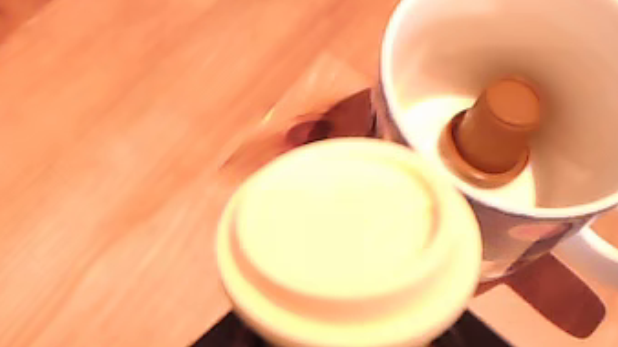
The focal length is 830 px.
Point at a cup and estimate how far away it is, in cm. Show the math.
Location: (348, 245)
Edges: (257, 332), (476, 226)
Size in pixels = sqrt((476 - 257)**2 + (332 - 226)**2) = 243 px
Physical size ~ 3.0 cm
Distance from the camera = focal length * physical size / size in pixels = 830 * 3.0 / 243 = 10.2 cm
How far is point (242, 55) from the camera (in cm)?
31.1
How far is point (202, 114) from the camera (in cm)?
29.8
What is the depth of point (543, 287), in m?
0.282
